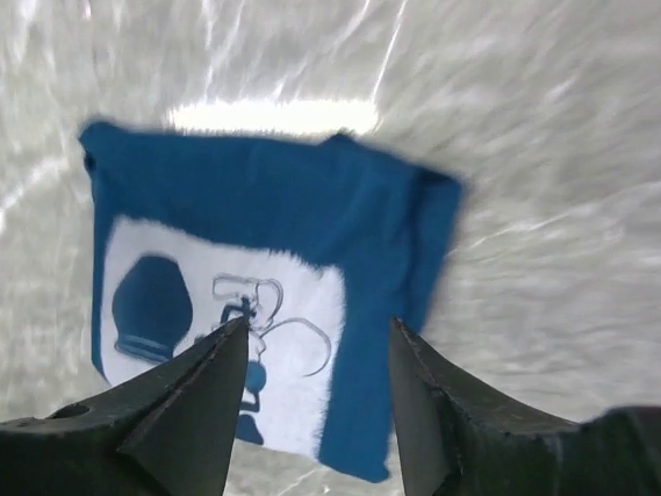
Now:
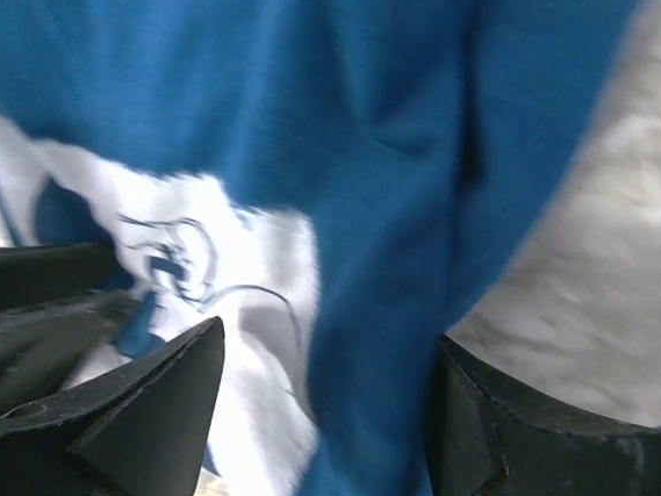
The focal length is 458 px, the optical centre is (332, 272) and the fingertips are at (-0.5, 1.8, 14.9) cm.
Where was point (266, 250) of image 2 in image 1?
[314, 297]
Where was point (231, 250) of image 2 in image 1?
[292, 297]
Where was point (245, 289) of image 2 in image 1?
[296, 321]
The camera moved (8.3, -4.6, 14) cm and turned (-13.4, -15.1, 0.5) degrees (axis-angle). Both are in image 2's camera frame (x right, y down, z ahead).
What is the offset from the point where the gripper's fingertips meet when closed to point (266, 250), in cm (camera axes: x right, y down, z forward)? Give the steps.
Match in image 1: (314, 297)
Lens distortion: small
Corrected for the turn = (314, 297) rotated by (13.4, 15.1, -0.5) degrees = (437, 187)
Shift in x = 437 - 266 = 171 px
Pixels from centre = 437 - 332 = 105 px
Depth = (focal length × move right - pixels from centre × move ahead) / shift = (458 × 8.3 - 105 × 14) / 171 = (3801.4 - 1470) / 171 = 2331.4 / 171 = 13.6 cm
Right of the camera = (x - centre x) × depth / focal length = (266 - 332) × 13.6 / 458 = -2.0 cm
Down from the camera = (y - centre y) × depth / focal length = (250 - 272) × 13.6 / 458 = -0.7 cm
From the fingertips = (right, down, depth) - fingertips = (-2.0, -0.7, 13.6) - (-0.5, 1.8, 14.9) = (-1.5, -2.5, -1.3) cm
Would closing now pinch that exact spot? no
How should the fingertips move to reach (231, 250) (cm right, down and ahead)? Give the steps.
Match in image 1: (292, 297)
Lens distortion: small
Corrected for the turn = (292, 297) rotated by (13.4, 15.1, -0.5) degrees = (414, 188)
Shift in x = 414 - 231 = 183 px
Pixels from centre = 414 - 332 = 82 px
Depth = (focal length × move right - pixels from centre × move ahead) / shift = (458 × 8.3 - 82 × 14) / 183 = (3801.4 - 1148) / 183 = 2653.4 / 183 = 14.5 cm
Right of the camera = (x - centre x) × depth / focal length = (231 - 332) × 14.5 / 458 = -3.2 cm
Down from the camera = (y - centre y) × depth / focal length = (250 - 272) × 14.5 / 458 = -0.7 cm
From the fingertips = (right, down, depth) - fingertips = (-3.2, -0.7, 14.5) - (-0.5, 1.8, 14.9) = (-2.7, -2.5, -0.4) cm
Would closing now pinch that exact spot? no
